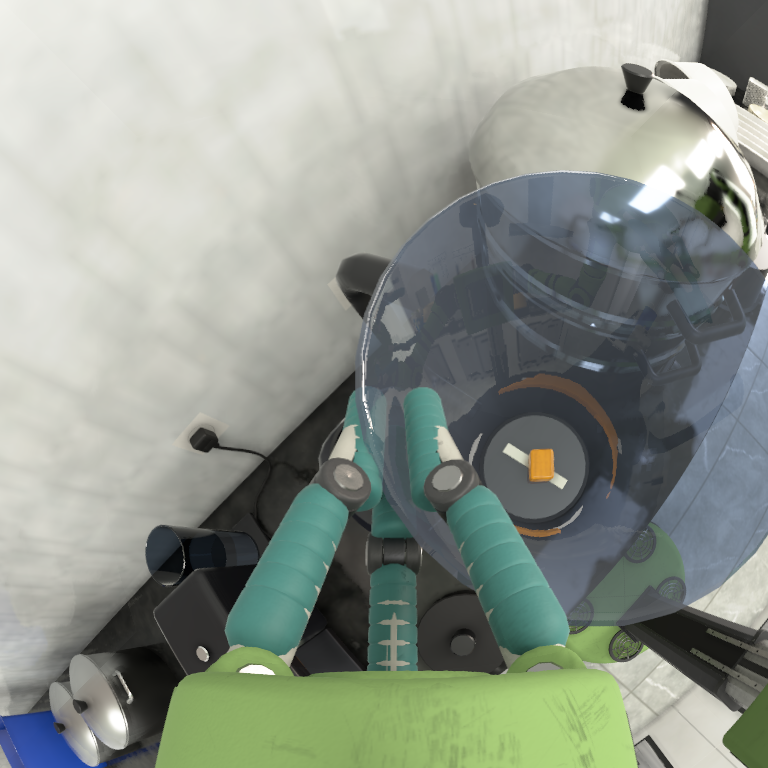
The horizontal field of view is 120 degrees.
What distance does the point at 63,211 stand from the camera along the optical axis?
0.22 meters

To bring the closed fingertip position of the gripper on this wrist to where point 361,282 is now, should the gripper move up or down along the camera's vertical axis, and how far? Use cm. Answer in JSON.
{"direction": "up", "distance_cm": 6.4}

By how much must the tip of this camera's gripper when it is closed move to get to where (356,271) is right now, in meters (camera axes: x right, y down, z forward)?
(-0.017, -0.069, 0.036)

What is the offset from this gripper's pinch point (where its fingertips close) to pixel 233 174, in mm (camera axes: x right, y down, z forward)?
(-166, -242, 198)

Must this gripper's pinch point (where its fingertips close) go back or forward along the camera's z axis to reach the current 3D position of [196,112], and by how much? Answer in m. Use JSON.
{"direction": "forward", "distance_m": 0.122}

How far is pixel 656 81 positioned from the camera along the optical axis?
249 mm

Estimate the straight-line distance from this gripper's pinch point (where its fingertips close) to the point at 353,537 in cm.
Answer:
56.6

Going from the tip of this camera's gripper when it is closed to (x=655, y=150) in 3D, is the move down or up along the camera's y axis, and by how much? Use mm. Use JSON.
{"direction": "up", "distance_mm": 233}

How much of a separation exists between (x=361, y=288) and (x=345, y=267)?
0.01 metres

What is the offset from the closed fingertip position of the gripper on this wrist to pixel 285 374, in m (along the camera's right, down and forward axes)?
(-0.172, -0.033, 0.482)

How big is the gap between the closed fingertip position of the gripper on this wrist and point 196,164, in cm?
34.8

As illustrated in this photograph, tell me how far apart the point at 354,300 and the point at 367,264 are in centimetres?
3.8

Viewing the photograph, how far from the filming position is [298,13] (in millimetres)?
227

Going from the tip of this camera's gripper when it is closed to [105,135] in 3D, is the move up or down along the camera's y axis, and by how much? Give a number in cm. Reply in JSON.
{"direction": "up", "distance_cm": 23.9}

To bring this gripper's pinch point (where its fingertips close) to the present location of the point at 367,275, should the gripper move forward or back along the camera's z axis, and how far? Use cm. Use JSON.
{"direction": "forward", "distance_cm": 3.1}

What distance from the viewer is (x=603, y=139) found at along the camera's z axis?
24.5 cm

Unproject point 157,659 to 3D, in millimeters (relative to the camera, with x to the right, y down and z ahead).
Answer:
(-558, 679, 597)

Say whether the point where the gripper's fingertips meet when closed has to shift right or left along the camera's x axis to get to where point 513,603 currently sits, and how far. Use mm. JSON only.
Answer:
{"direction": "right", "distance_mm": 19}

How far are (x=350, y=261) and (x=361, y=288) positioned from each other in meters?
0.01

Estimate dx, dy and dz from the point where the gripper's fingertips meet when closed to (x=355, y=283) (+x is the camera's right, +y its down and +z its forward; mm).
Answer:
(-17, -64, 40)
